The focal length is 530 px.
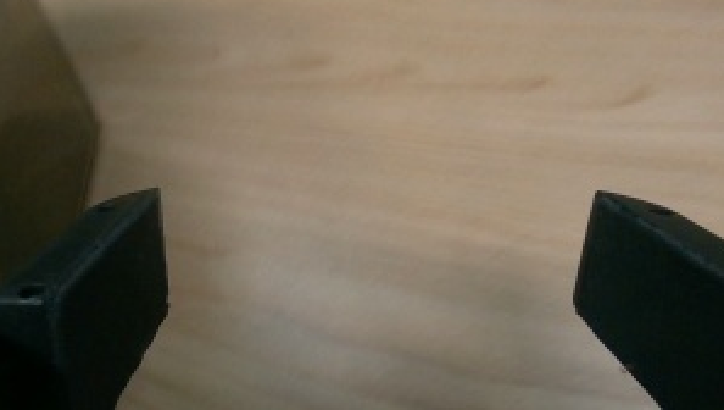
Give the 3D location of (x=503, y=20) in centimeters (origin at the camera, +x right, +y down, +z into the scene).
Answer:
(5.7, -7.6, 22.1)

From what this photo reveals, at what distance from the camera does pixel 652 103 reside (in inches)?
7.31

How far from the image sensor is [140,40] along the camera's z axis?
0.240 meters

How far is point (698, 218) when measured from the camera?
0.519ft

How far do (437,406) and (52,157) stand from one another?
15.9cm

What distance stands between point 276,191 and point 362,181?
2.9 cm

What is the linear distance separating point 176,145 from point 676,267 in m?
0.168

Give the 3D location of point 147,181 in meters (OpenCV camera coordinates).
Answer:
(-0.078, -0.008, 0.187)

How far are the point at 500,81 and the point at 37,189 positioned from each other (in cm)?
17.2

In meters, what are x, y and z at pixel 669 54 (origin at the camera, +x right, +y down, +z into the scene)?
(0.110, -0.054, 0.199)

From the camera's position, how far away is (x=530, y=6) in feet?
0.737

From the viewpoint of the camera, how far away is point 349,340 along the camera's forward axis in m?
0.145

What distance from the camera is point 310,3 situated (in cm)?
24.3

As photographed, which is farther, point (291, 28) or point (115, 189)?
point (291, 28)

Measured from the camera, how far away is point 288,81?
0.212 metres

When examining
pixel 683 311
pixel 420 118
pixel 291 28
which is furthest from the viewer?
pixel 291 28

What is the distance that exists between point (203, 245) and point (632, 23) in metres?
0.181

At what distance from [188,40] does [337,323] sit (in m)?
0.157

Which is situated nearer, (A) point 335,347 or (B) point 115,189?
(A) point 335,347

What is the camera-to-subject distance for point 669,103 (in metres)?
0.185

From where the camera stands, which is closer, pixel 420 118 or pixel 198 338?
pixel 198 338

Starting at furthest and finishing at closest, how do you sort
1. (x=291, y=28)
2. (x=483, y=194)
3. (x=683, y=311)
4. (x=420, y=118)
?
(x=291, y=28), (x=420, y=118), (x=483, y=194), (x=683, y=311)

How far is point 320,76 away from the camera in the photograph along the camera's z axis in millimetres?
211
